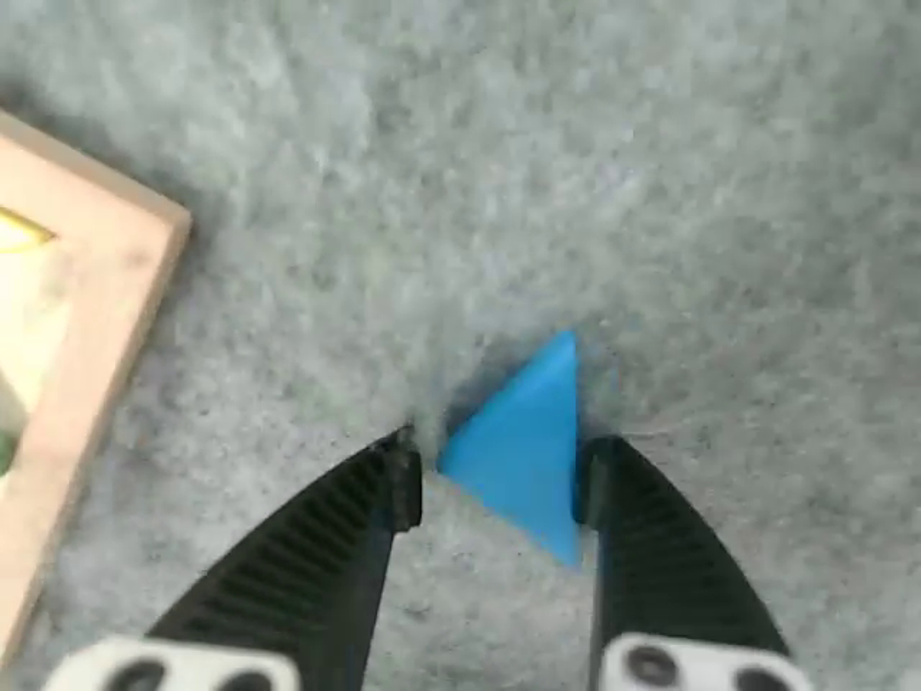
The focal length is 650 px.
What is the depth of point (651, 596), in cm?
8.5
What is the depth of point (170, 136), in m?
0.097
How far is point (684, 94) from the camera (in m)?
0.094
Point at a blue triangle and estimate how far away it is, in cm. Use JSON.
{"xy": [523, 439], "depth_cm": 11.3}
